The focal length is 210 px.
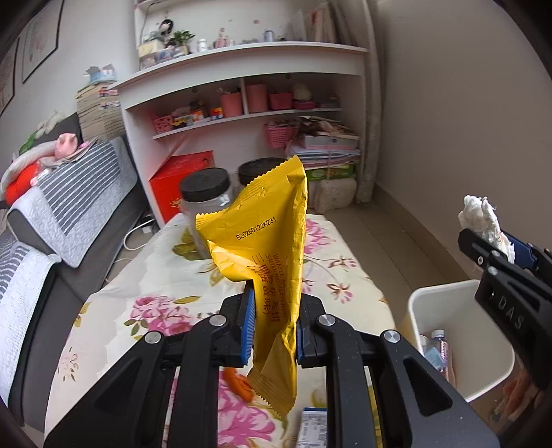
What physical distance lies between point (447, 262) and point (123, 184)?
1479 millimetres

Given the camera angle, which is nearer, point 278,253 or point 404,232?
point 278,253

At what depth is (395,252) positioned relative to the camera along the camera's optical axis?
2.405 feet

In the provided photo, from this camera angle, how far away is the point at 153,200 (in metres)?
0.87

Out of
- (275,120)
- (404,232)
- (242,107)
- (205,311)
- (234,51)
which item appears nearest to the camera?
(205,311)

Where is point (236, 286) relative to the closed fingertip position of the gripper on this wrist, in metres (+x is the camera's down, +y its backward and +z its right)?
(0.069, -0.232, -0.063)

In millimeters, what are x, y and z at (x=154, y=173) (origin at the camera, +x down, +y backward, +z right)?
(-260, -881, -559)

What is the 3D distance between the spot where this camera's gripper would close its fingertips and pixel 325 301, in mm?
224

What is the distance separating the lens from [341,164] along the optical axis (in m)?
0.87

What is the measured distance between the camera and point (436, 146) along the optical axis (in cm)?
54.3

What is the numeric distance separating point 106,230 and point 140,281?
1.867 ft

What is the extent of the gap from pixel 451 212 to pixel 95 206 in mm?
1371

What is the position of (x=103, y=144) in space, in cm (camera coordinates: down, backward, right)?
(-39.4, -70.6, -79.1)

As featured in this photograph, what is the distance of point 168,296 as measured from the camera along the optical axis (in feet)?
1.19

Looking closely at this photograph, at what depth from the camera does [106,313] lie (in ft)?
1.02

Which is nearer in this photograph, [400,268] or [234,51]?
[234,51]

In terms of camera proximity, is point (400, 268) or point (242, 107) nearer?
point (400, 268)

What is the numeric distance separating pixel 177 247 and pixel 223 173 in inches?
8.42

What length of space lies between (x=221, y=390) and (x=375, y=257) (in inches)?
27.20

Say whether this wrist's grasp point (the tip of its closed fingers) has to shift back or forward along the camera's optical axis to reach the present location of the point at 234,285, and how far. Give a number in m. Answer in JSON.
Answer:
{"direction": "forward", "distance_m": 0.235}

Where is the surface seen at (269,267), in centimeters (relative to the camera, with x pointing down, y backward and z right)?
(2.0, -10.6, -0.1)

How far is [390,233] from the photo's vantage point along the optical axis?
820 mm

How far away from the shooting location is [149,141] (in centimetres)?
84.8

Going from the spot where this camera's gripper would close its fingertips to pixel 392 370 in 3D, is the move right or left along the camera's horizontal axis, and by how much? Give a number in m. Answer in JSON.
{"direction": "right", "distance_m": 0.037}

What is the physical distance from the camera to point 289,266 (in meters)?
0.09

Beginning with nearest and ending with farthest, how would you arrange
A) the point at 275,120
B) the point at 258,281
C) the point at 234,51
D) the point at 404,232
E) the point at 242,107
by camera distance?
the point at 258,281 < the point at 234,51 < the point at 404,232 < the point at 242,107 < the point at 275,120

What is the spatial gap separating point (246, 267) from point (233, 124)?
46.63 inches
